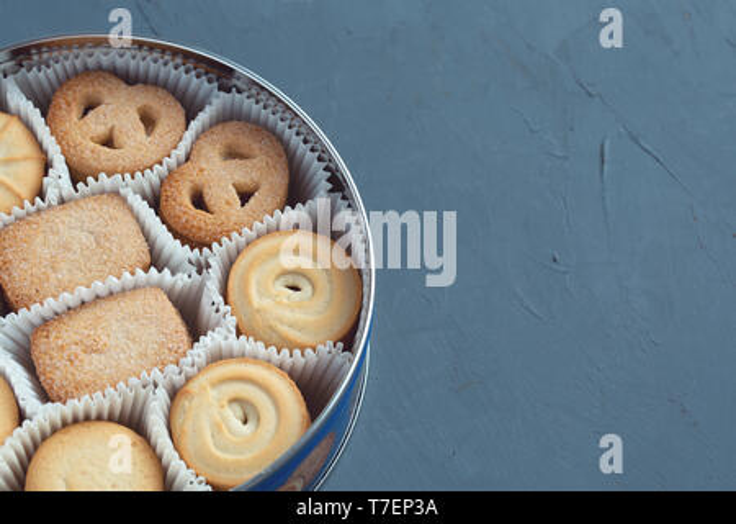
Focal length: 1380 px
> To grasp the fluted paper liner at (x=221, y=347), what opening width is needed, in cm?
I'd put it at 7 centimetres.
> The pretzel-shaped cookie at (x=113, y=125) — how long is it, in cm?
close to 5 centimetres
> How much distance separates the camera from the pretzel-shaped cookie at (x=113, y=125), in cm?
50 centimetres from the camera.
